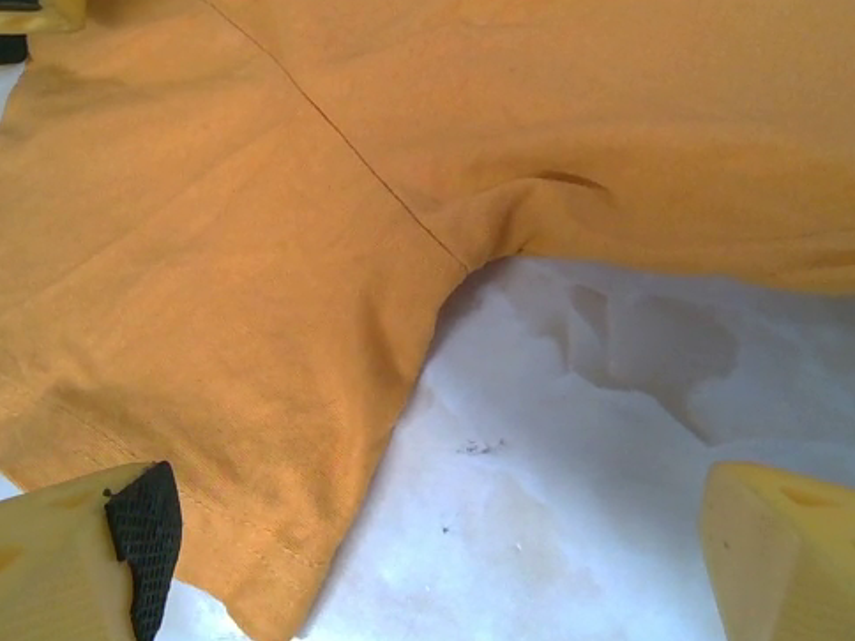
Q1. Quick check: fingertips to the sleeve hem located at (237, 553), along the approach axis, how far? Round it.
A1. approx. 6 cm

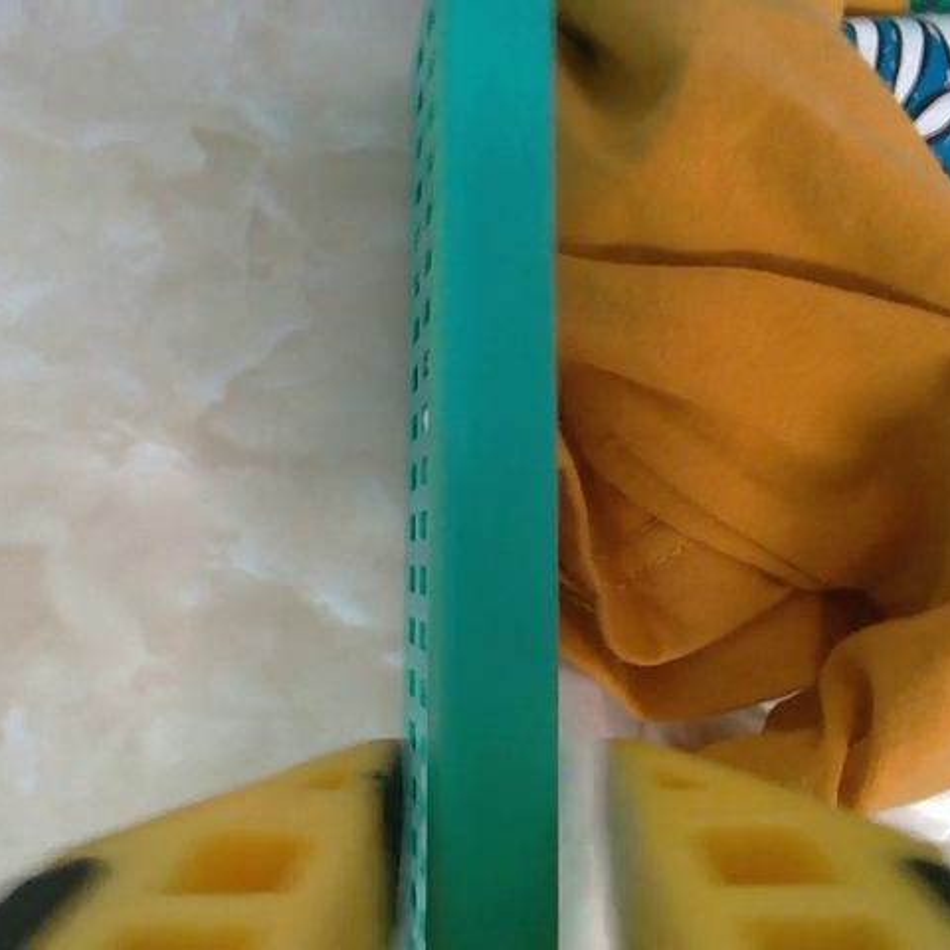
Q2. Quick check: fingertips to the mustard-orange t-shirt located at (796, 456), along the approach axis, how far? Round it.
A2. approx. 8 cm

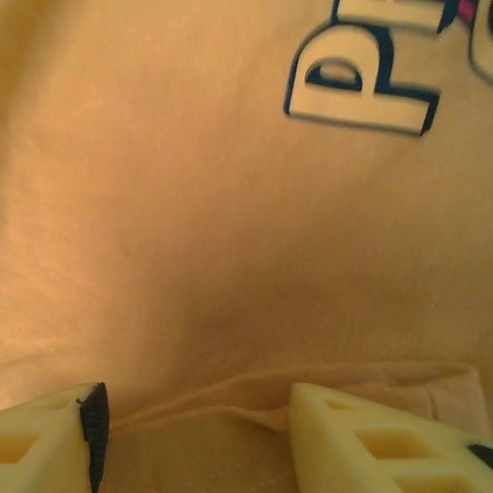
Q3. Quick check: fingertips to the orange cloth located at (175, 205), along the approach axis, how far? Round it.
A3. approx. 4 cm

